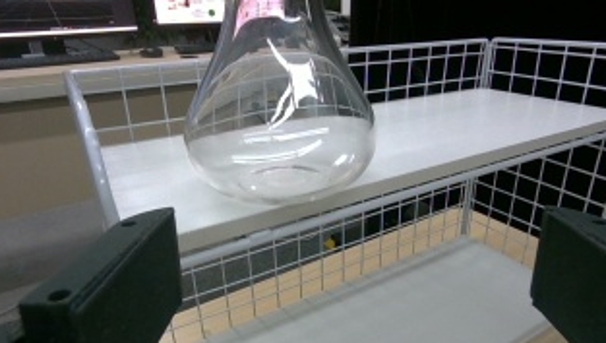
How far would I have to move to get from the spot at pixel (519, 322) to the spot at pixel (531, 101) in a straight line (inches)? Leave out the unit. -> 8.3
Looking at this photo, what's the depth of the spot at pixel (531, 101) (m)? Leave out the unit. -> 0.392
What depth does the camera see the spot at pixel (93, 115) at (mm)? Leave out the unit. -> 1387
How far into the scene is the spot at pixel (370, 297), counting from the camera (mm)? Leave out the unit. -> 427
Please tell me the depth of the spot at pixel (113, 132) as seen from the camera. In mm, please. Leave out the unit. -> 1428
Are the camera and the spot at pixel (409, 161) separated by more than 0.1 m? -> yes
